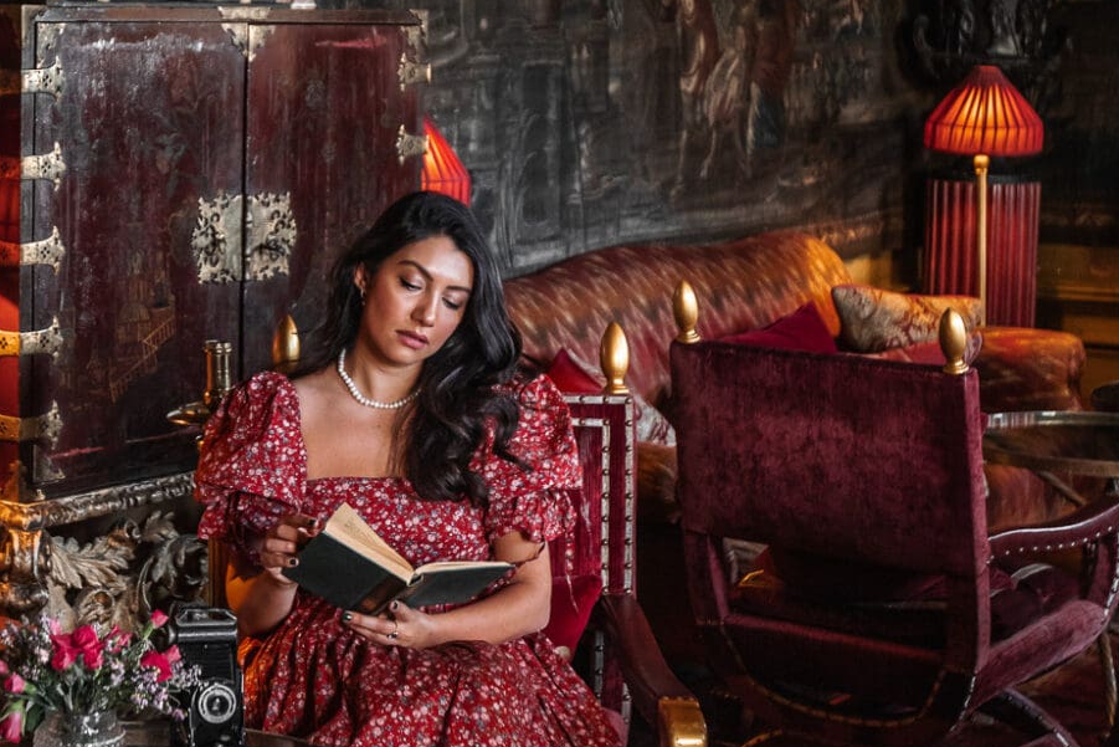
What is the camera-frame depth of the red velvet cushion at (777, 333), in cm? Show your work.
Edge pixels: (718, 340), (837, 348)
Real size across the line of sight ≈ 39.5 cm
Apparent size = √((837 − 718)² + (348 − 340)²) = 119 px
Focal length ≈ 2210 px
Depth = focal length × real size / apparent size = 2210 × 39.5 / 119 = 733.6 cm
